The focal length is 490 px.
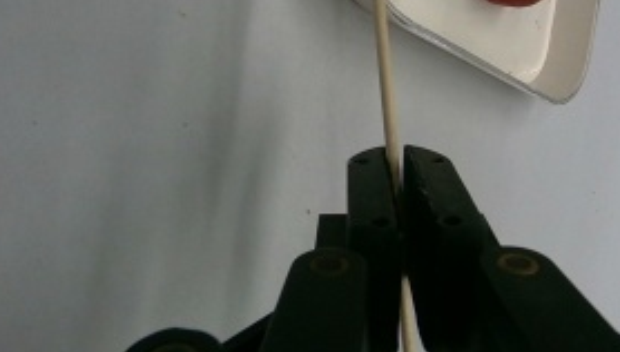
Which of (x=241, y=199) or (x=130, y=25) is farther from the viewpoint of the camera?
(x=241, y=199)

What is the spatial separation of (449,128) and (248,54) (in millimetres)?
87

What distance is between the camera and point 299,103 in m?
0.134

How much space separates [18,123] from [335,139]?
0.259ft

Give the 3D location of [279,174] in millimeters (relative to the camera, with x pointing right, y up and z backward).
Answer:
(-8, 0, -133)

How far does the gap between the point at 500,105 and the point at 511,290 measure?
0.152m

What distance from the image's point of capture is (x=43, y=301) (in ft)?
0.333

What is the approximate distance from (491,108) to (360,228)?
0.139 meters

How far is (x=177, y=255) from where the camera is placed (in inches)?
4.63

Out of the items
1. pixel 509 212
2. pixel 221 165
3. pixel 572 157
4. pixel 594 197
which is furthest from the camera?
pixel 594 197

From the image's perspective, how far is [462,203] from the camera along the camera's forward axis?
7.9 cm

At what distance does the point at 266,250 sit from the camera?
0.133 meters

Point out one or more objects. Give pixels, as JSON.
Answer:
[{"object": "skewer", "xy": [380, 34]}]

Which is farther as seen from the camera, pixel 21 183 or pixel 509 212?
pixel 509 212

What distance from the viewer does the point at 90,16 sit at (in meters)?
0.099

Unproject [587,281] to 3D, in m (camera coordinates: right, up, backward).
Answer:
(0.168, -0.064, -0.280)

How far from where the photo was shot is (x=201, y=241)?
0.121 metres

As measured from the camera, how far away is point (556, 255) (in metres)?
0.248
